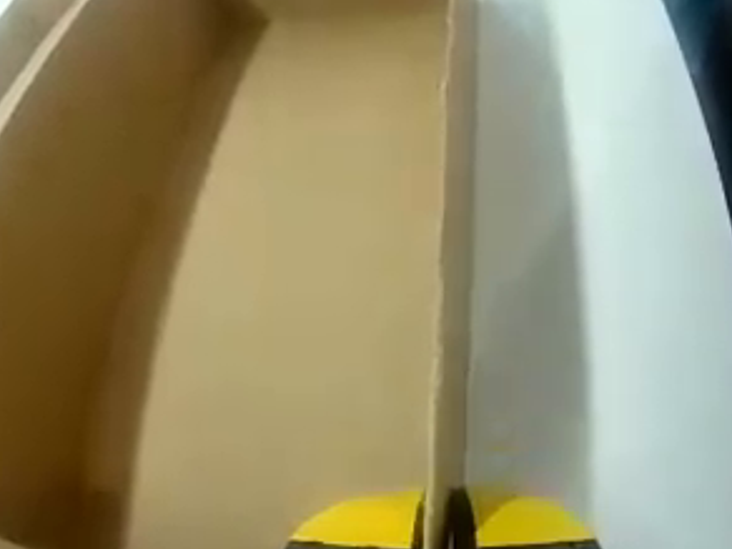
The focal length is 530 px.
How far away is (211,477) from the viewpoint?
0.557ft

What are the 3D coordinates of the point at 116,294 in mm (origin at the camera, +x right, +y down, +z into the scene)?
(-108, 9, 211)

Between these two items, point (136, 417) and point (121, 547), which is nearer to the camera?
point (121, 547)

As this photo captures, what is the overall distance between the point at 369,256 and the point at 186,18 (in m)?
0.165

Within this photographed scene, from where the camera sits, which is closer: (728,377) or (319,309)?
(728,377)

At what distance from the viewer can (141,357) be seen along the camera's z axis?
0.200m

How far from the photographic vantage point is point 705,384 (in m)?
0.144

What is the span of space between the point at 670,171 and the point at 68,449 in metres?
0.261

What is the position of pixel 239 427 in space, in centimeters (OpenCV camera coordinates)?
(-4.5, 5.3, 17.6)

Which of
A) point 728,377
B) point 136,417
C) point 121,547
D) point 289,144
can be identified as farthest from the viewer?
point 289,144

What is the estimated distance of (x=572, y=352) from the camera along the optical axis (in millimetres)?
162

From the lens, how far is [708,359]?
14.7 cm

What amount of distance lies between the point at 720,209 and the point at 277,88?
206mm

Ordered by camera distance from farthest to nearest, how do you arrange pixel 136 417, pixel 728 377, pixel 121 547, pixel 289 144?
pixel 289 144
pixel 136 417
pixel 121 547
pixel 728 377

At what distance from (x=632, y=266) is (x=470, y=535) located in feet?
0.405

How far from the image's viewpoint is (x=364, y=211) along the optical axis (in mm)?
202

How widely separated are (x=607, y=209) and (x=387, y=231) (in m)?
0.083

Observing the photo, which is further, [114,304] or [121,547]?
[114,304]

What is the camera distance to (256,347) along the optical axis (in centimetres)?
18.8

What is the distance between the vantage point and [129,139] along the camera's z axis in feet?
0.703

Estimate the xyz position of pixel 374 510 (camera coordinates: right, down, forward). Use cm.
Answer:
(0.1, 4.3, 9.1)

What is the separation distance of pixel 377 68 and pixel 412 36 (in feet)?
0.090

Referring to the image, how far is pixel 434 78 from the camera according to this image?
0.739 feet
